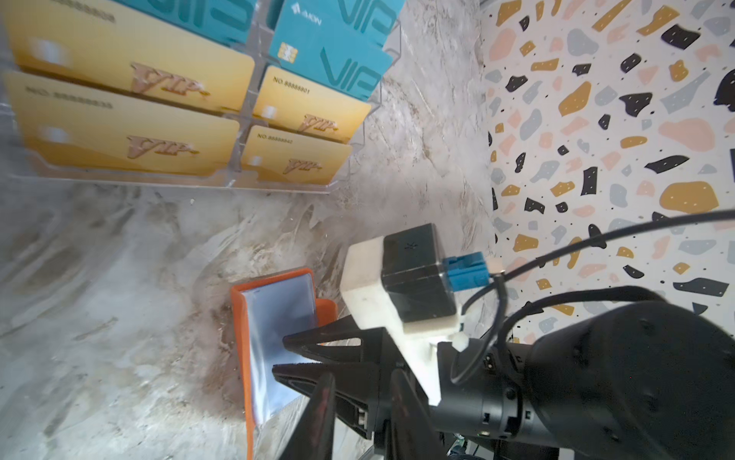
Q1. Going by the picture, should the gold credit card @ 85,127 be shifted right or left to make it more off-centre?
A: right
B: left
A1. B: left

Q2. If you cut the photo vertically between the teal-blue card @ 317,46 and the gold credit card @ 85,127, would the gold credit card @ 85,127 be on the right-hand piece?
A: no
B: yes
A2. A: no

